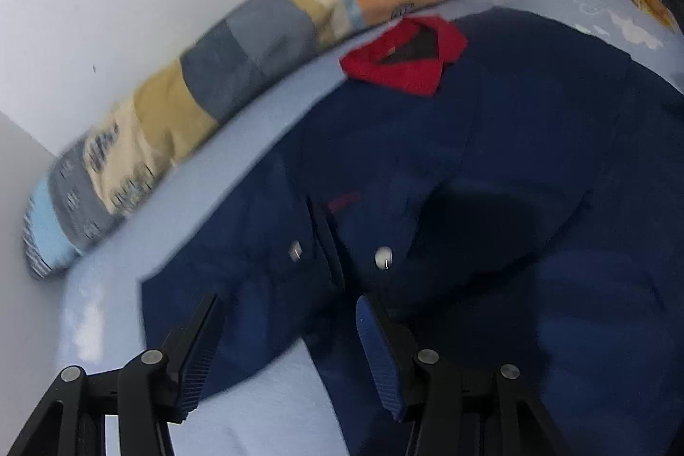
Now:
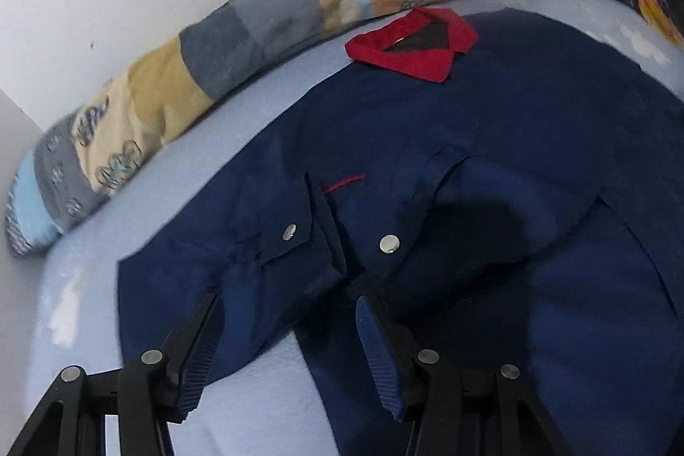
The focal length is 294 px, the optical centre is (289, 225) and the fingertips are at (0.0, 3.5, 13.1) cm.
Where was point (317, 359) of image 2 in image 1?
[324, 363]
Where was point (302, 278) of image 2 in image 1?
[308, 290]
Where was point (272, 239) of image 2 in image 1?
[279, 256]
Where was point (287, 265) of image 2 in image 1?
[294, 278]
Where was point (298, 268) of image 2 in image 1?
[303, 281]
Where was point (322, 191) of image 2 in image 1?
[321, 210]
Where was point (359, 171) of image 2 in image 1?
[355, 189]
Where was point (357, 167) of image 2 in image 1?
[355, 185]
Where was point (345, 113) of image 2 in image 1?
[342, 130]
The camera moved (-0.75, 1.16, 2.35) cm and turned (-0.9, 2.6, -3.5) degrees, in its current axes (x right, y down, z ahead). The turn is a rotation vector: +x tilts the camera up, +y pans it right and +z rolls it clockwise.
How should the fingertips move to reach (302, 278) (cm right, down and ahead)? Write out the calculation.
Same point in image 1: (308, 290)
Lens distortion: too large to triangulate
Estimated depth: about 18.7 cm
Right of the camera = (x - centre x) * depth / focal length = (302 - 289) * 18.7 / 294 = 0.8 cm
Down from the camera = (y - centre y) * depth / focal length = (278 - 225) * 18.7 / 294 = 3.4 cm
From the fingertips = (right, down, depth) - fingertips = (0.8, 3.4, 18.7) - (0.0, 3.5, 13.1) = (0.8, -0.1, 5.6) cm
Would closing now pinch that exact spot? no
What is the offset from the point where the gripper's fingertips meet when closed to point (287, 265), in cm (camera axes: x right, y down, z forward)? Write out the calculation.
Same point in image 1: (294, 278)
Lens distortion: small
With the camera's turn undone = (294, 278) rotated by (0.9, -2.6, 3.5) degrees = (278, 273)
Shift in x = 278 - 287 = -9 px, too small to triangulate
Estimated depth: about 19.7 cm
Right of the camera = (x - centre x) * depth / focal length = (287 - 289) * 19.7 / 294 = -0.1 cm
Down from the camera = (y - centre y) * depth / focal length = (265 - 225) * 19.7 / 294 = 2.7 cm
From the fingertips = (right, down, depth) - fingertips = (-0.1, 2.7, 19.7) - (0.0, 3.5, 13.1) = (-0.1, -0.8, 6.6) cm
Would closing now pinch that exact spot? no
